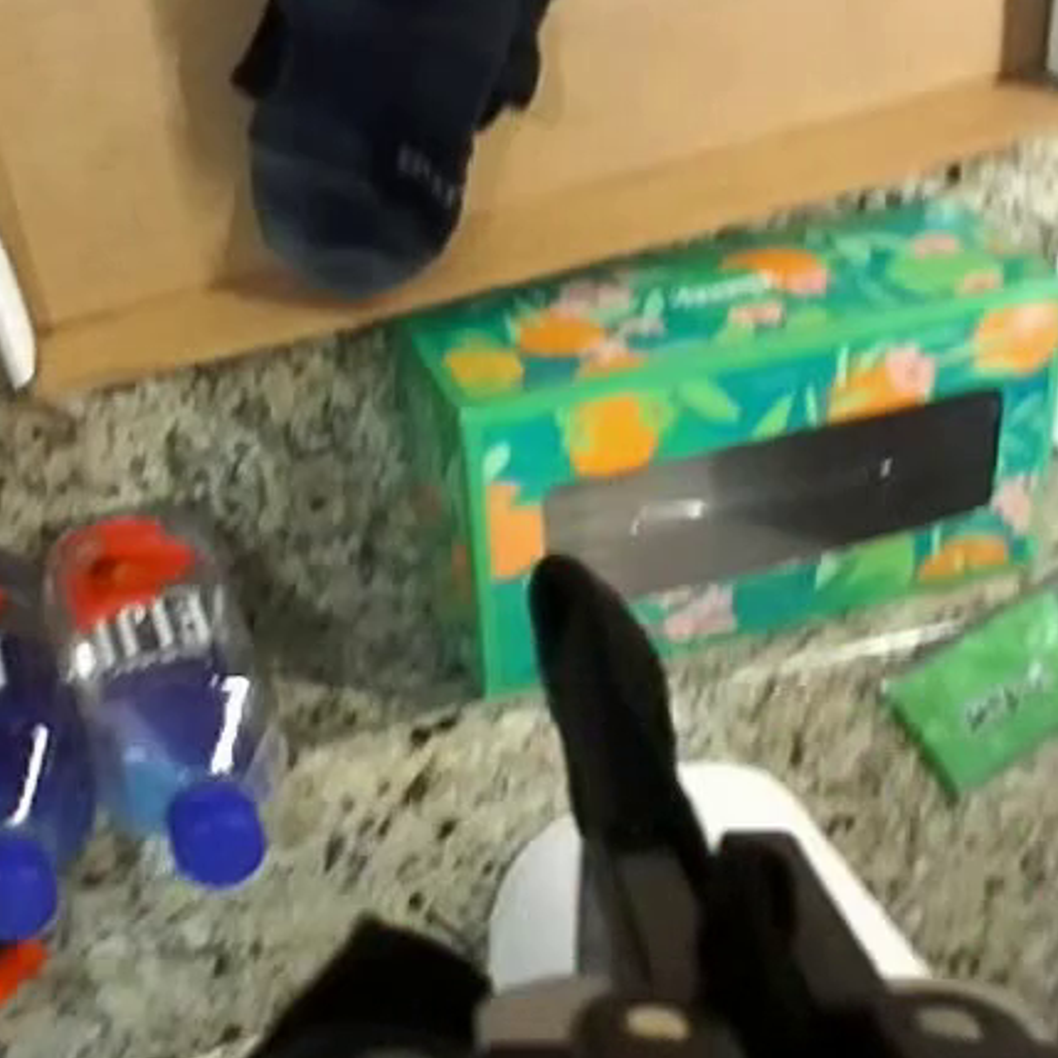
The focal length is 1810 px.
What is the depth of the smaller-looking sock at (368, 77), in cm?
56.8
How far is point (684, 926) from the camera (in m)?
0.15
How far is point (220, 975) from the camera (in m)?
0.69
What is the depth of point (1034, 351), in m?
0.64
